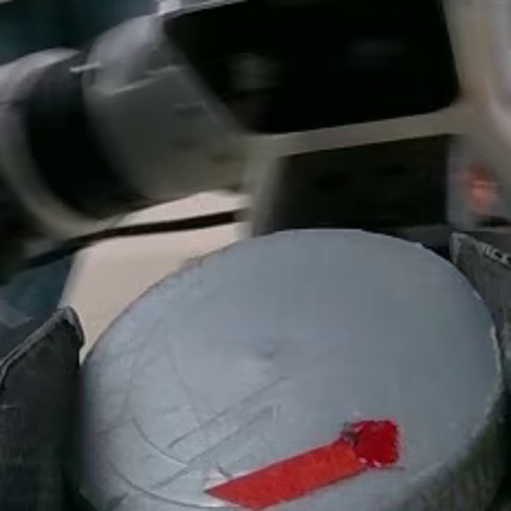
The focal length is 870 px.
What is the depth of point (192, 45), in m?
0.13
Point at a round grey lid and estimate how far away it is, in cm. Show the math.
Position in the image: (238, 390)
Edges: (82, 423), (503, 423)
Size in pixels = 503 - 82 = 421 px
Physical size ≈ 4.1 cm
Depth = focal length × physical size / size in pixels = 870 × 4.1 / 421 = 8.5 cm
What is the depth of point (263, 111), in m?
0.15
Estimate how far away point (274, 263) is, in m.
0.10
